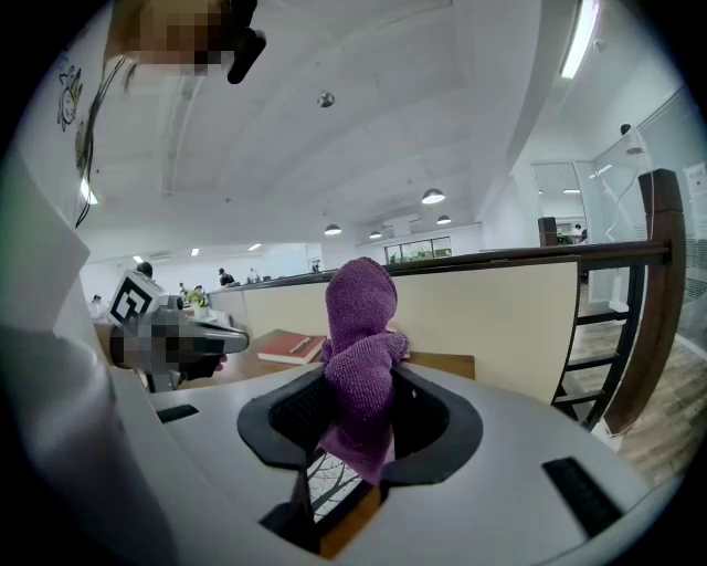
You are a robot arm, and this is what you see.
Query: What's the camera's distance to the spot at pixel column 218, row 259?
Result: ~4489 millimetres
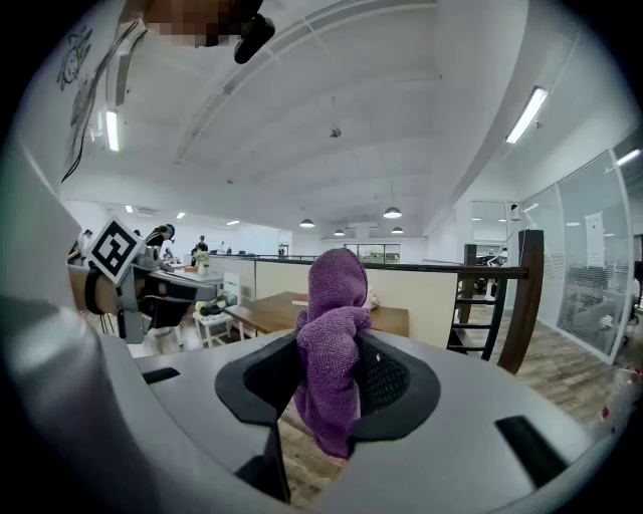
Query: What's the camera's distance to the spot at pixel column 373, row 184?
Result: ~4363 millimetres
